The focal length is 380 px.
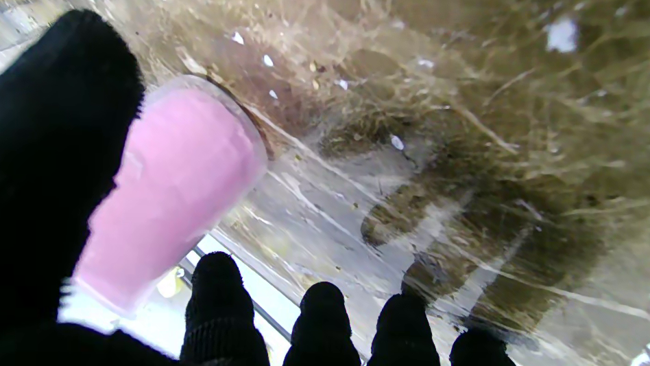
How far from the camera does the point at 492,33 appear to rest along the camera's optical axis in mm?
68

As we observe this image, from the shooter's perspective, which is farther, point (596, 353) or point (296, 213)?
point (296, 213)

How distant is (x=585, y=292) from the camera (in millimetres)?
104

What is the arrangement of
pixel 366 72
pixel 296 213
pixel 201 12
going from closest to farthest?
1. pixel 366 72
2. pixel 201 12
3. pixel 296 213

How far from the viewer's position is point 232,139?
0.477 ft

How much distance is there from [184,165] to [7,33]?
40.1 cm

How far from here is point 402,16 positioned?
7.6 cm

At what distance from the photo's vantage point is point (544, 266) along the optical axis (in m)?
0.106

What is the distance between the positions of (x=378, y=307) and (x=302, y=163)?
0.384 feet

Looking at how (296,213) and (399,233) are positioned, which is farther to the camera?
(296,213)

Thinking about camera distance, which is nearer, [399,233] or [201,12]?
[201,12]

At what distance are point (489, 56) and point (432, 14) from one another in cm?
1.3

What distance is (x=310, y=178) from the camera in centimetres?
15.8

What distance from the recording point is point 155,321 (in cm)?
50.4

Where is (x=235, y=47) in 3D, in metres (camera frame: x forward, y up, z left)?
(0.121, 0.045, 0.030)

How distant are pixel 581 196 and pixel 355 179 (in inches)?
2.70

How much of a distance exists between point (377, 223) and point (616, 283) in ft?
0.245

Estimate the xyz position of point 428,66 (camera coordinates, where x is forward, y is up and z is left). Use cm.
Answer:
(8.1, 2.5, -2.2)

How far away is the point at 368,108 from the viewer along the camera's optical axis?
103mm

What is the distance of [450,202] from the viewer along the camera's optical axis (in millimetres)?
112

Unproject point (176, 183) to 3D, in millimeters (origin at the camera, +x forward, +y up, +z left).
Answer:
(132, 0, 53)

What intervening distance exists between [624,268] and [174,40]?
0.527 feet

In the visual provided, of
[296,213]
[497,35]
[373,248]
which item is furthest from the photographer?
[296,213]
